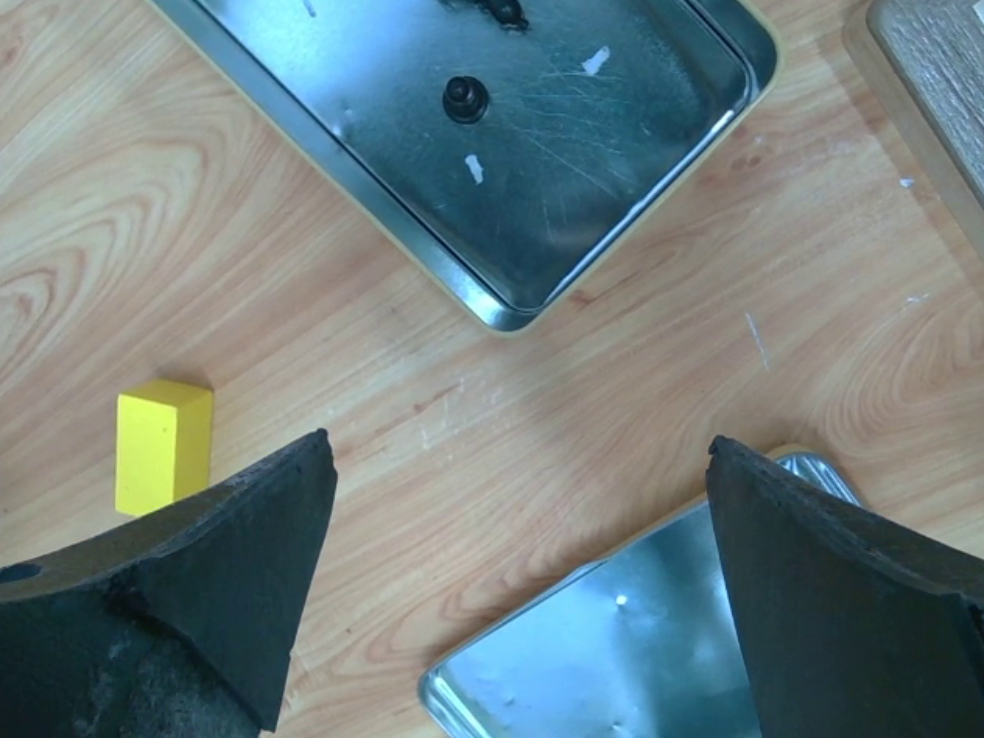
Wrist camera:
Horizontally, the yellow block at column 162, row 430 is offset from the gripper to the left.
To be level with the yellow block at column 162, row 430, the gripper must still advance 0.061 metres.
